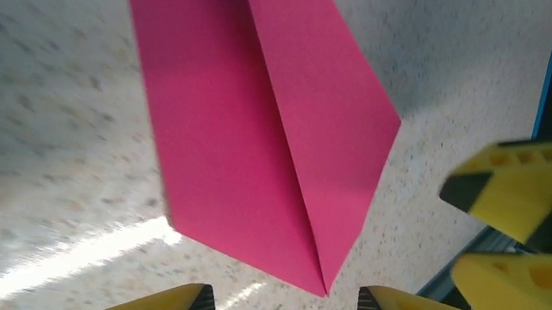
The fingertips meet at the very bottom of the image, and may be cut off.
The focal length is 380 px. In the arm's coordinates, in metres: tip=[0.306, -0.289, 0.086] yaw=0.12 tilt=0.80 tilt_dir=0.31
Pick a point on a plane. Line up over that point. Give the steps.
Plane: pixel (262, 117)
Where the gripper would land: (148, 209)
Gap right in the image ~ 0.057 m
Gap up in the image ~ 0.027 m
Image right, in the arm's axes = (cos(yaw), sin(yaw)) = (cos(0.12), sin(0.12)) = (0.993, 0.120)
Image up, in the arm's axes = (-sin(yaw), cos(yaw)) = (-0.120, 0.993)
Move = gap right * image right + gap up * image up = 0.057 * (0.993, 0.120) + 0.027 * (-0.120, 0.993) = (0.053, 0.034) m
New position = tip + move = (0.306, -0.289) + (0.053, 0.034) = (0.359, -0.255) m
Distance to move = sqrt(0.053**2 + 0.034**2) = 0.063 m
Lined up already (within 0.02 m)? 0.063 >= 0.02, so no
